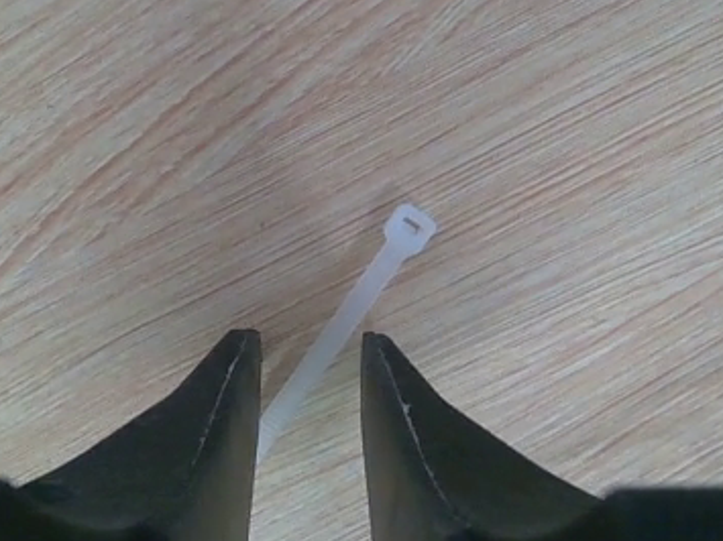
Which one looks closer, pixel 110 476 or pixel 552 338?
pixel 110 476

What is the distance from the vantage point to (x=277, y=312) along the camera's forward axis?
153 mm

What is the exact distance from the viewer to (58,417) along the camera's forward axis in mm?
154

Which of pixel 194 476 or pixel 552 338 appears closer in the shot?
pixel 194 476

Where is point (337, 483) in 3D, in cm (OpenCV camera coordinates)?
(-0.5, 4.2, 16.0)

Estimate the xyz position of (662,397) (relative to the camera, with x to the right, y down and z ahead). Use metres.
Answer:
(0.060, 0.025, 0.161)

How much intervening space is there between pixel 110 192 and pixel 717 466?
13.1cm

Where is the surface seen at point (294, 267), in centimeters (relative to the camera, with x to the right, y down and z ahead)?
(-1.3, -0.1, 15.2)

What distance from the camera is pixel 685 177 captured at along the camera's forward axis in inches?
6.04

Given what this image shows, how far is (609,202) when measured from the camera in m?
0.153

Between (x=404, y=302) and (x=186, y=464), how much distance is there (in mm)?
77

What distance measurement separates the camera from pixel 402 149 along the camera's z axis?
0.490 feet

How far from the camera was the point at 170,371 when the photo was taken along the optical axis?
15.4 centimetres

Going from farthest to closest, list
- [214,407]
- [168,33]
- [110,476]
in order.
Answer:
[168,33] > [214,407] > [110,476]

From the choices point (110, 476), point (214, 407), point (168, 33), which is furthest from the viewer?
point (168, 33)

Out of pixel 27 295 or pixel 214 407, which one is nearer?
pixel 214 407

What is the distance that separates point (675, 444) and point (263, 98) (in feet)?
0.347

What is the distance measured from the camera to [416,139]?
149 millimetres

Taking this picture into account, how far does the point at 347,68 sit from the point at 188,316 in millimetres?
55

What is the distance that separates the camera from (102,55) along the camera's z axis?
0.143m

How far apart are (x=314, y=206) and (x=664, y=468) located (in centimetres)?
8.8

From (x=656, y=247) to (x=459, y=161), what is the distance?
0.042m

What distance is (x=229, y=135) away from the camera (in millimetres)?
147
